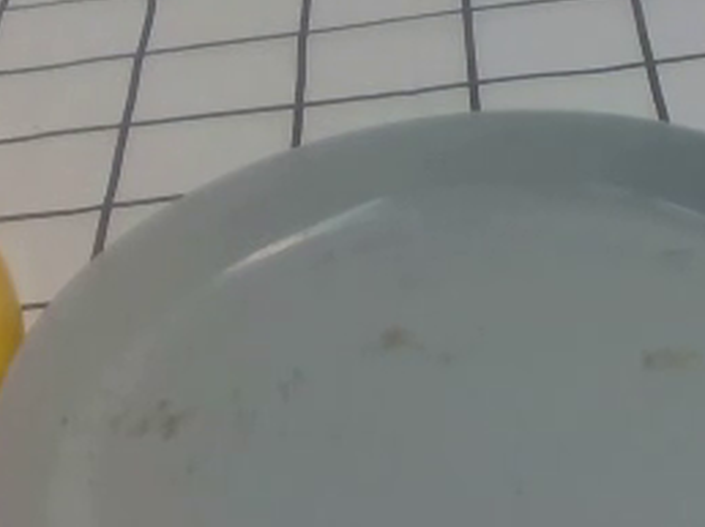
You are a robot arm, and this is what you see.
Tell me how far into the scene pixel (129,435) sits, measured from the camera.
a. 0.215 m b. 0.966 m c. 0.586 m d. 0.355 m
d
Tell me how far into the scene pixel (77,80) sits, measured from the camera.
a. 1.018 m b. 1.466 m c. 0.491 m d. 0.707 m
c
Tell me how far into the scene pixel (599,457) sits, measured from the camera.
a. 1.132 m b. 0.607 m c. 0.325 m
c
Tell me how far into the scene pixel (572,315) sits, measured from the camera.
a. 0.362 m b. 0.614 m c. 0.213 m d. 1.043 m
a
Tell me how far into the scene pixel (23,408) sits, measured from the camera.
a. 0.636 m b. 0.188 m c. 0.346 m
c
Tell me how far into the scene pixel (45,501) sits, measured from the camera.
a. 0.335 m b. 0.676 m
a
